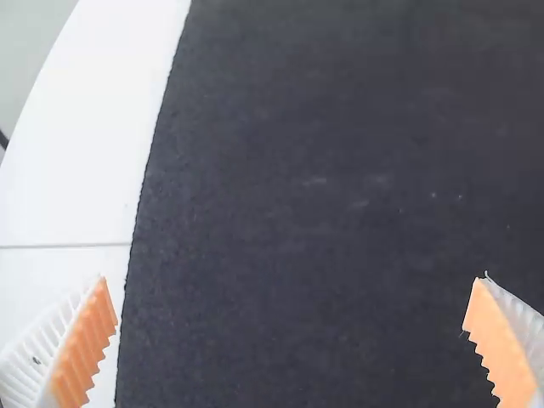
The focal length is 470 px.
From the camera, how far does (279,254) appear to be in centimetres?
40.9

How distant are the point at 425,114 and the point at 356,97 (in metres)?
0.077

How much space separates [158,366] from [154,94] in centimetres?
33.3

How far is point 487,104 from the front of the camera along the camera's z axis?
468mm

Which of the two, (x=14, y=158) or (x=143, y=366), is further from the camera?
(x=14, y=158)

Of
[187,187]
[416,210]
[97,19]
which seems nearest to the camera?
[416,210]

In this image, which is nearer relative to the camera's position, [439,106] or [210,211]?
[210,211]

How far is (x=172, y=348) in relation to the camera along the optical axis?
1.233 ft

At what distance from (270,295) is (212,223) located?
9.2 cm

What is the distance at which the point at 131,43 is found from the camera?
60.9 cm

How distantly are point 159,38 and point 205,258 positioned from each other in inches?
14.21

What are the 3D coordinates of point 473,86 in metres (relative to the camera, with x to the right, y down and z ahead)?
(0.205, -0.144, 0.483)

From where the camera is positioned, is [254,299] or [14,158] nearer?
[254,299]

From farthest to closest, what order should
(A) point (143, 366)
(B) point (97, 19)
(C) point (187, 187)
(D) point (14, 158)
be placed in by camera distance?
(B) point (97, 19) → (D) point (14, 158) → (C) point (187, 187) → (A) point (143, 366)

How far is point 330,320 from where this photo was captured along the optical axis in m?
0.374

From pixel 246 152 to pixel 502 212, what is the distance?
0.259 metres

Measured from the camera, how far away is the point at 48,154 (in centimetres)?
52.8

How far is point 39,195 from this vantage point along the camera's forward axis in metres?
0.497

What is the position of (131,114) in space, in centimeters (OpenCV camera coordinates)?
(-19.8, -12.0, 53.4)

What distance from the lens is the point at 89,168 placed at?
0.504 metres

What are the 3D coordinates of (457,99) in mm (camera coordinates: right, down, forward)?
(181, -124, 475)

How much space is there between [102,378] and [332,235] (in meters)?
0.250

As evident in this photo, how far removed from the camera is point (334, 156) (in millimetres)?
454
